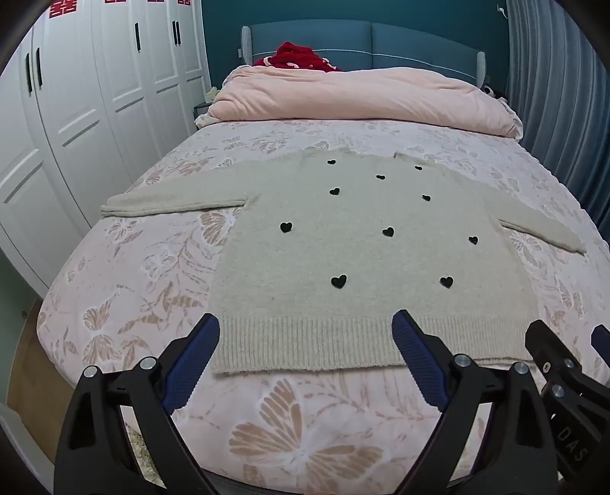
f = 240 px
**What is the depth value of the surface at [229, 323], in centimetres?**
25.8

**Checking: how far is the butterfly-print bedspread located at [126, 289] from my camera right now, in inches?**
11.4

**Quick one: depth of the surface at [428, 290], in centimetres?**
27.3

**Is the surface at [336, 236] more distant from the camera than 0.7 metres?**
no

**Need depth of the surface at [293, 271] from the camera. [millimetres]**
307

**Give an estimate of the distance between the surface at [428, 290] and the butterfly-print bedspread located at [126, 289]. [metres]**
0.446

